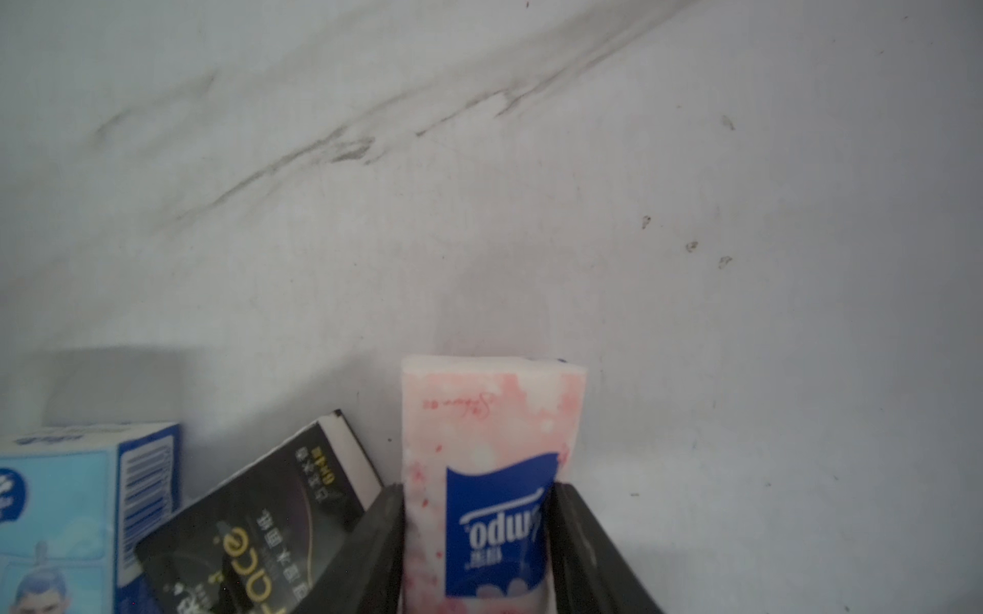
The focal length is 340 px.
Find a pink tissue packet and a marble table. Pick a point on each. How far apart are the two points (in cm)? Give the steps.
Pink tissue packet: pixel (490, 420), depth ≈ 8.1 cm
Marble table: pixel (746, 318), depth ≈ 12.1 cm
Difference in the image plane ≈ 9.4 cm
Depth difference = 12.1 - 8.1 = 4.0 cm
Straight-line distance = sqrt(difference in the image plane^2 + depth difference^2) = sqrt(9.4^2 + 4.0^2) = 10.2 cm
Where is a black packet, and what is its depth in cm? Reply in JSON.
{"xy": [254, 525], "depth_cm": 9.7}
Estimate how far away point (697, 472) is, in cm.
11.8
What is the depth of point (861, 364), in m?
0.12
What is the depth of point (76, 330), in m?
0.12
